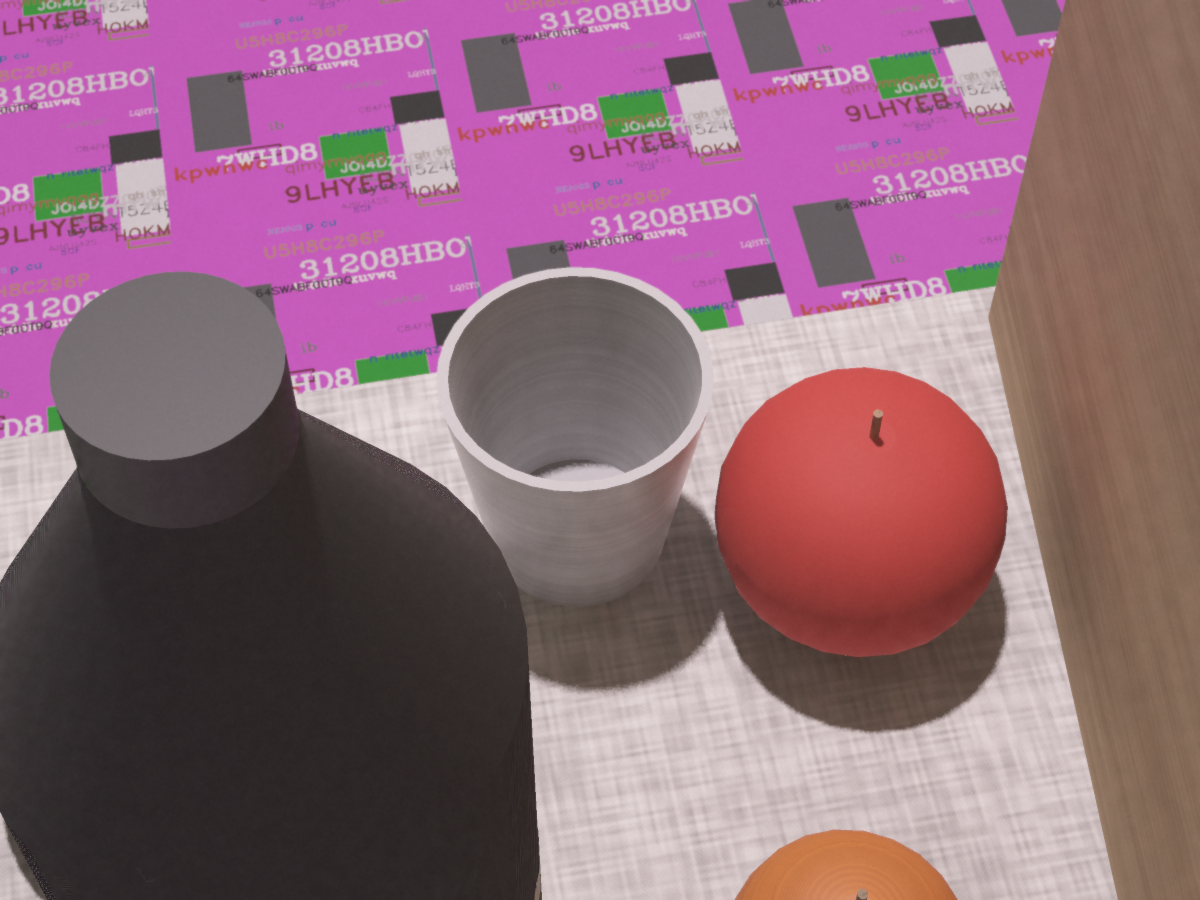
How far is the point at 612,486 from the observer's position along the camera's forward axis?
54.6 cm

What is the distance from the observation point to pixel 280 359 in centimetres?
27.7

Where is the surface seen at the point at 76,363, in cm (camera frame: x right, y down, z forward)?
(-6.7, -1.1, 27.7)

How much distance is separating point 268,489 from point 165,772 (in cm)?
4.9

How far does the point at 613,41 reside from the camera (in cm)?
159.2

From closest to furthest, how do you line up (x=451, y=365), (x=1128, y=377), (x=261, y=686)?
(x=261, y=686), (x=1128, y=377), (x=451, y=365)

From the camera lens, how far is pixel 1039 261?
23.84 inches

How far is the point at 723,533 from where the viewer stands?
1.901ft

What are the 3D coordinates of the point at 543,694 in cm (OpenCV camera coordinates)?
(-1.6, 6.8, 59.9)

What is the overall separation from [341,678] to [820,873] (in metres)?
0.236

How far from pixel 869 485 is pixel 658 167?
99.2 cm

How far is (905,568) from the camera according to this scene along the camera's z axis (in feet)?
1.815

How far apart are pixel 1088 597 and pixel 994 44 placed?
3.546 ft

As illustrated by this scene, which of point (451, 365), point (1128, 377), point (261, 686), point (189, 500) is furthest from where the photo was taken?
point (451, 365)

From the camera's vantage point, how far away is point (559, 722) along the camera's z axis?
0.594m

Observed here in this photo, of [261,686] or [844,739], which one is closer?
[261,686]

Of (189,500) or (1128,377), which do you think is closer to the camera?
(189,500)

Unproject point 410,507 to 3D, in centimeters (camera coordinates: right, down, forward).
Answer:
(-2.8, 0.9, 32.4)

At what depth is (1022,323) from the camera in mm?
630

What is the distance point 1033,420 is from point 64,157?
1053 mm

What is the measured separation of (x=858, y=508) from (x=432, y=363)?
89.5 centimetres

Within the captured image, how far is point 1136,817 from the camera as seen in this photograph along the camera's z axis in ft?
1.782
